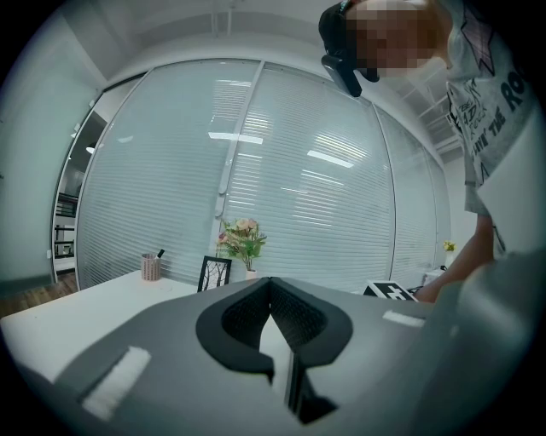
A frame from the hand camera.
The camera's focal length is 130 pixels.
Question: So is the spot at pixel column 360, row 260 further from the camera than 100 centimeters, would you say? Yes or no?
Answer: no

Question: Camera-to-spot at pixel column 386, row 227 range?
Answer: 68.8 centimeters

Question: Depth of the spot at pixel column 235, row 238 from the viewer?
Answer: 40.3 centimeters

